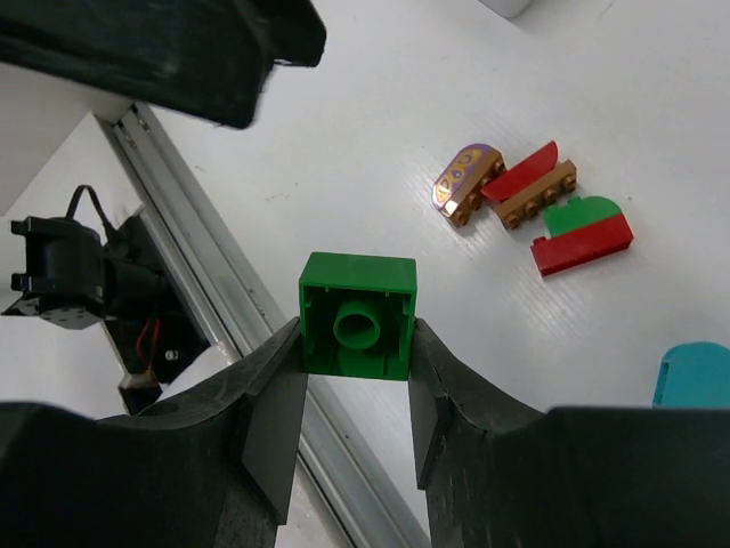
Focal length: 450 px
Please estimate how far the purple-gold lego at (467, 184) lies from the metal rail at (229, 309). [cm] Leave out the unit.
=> 27.3
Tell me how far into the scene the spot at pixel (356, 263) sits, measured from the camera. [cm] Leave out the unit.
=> 13.4
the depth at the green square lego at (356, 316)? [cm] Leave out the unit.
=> 13.7
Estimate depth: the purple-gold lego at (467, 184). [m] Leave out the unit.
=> 0.345
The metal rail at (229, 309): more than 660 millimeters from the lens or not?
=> no
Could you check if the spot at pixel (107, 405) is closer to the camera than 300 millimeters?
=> no
